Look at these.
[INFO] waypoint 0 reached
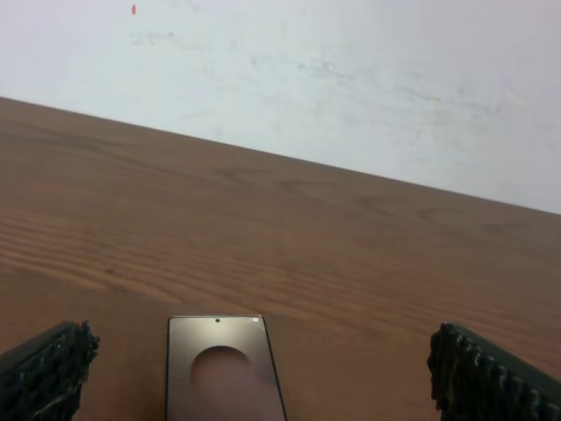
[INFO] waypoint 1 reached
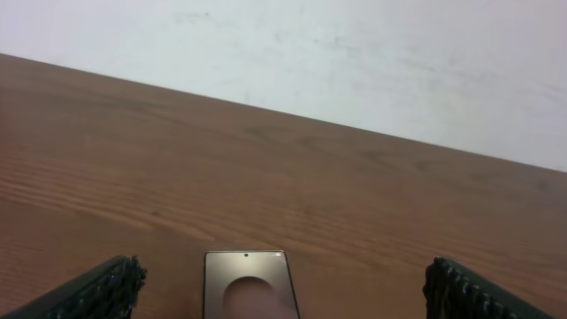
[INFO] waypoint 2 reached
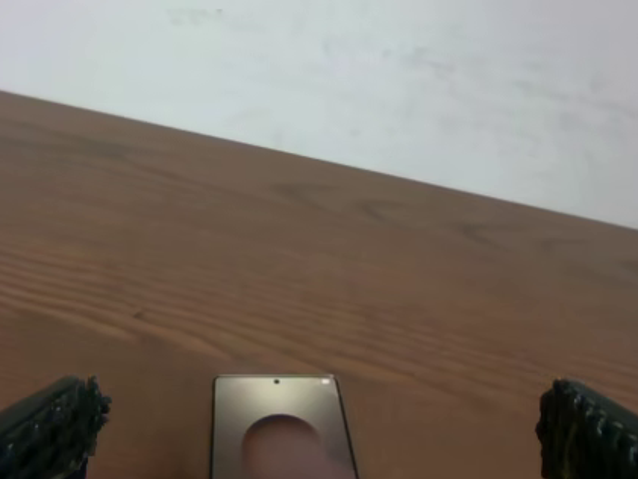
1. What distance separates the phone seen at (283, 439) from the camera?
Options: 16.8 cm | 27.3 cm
27.3 cm
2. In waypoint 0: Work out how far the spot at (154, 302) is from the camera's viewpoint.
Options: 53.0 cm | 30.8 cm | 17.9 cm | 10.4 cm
30.8 cm
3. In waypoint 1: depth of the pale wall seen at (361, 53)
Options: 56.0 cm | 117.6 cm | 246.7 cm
56.0 cm
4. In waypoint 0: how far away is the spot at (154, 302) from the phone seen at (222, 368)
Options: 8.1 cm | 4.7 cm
8.1 cm
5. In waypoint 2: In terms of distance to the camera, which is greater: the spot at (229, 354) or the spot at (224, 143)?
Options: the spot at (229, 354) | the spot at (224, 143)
the spot at (224, 143)
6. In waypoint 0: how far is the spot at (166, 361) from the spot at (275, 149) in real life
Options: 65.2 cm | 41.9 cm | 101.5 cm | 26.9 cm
41.9 cm
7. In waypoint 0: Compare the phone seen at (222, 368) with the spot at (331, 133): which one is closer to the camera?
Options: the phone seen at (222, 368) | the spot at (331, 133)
the phone seen at (222, 368)
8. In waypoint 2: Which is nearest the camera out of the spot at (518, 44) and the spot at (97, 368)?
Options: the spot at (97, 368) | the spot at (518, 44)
the spot at (97, 368)
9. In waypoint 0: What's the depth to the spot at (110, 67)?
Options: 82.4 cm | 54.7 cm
54.7 cm
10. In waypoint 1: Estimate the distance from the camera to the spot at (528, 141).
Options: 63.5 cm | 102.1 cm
63.5 cm
